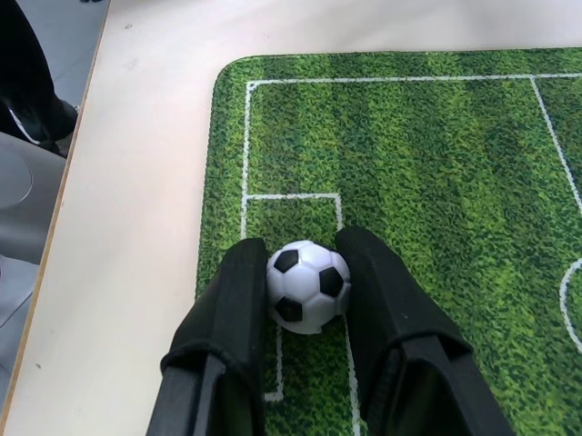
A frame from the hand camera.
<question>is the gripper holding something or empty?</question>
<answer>holding something</answer>
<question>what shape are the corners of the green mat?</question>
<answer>the corner that's in view is rounded.</answer>
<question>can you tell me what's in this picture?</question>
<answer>a black two-fingered gripper has a small black and white soccer ball between its fingers, above a green mat printed like a soccer field on a pale table.</answer>
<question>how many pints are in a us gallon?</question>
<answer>there are 8 pints in a us gallon.</answer>
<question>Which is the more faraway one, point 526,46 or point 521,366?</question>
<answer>point 526,46</answer>
